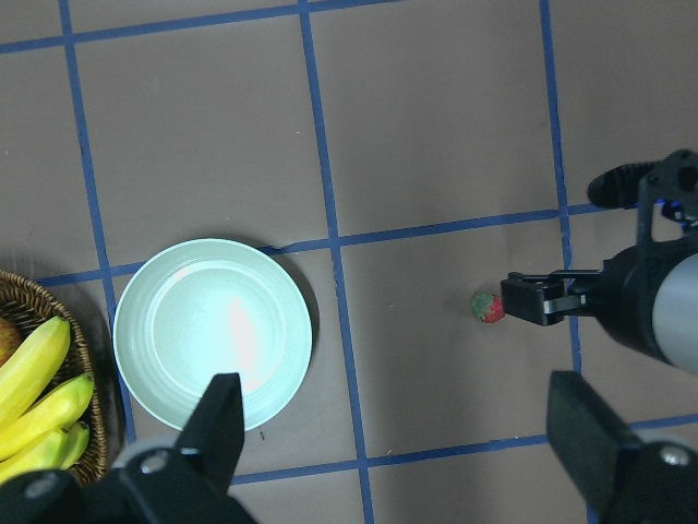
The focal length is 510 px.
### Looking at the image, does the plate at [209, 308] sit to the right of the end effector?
no

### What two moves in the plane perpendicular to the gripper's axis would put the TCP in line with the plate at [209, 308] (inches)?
6.7 to the left / 3.3 down

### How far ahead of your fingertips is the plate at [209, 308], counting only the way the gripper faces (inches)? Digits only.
13.6

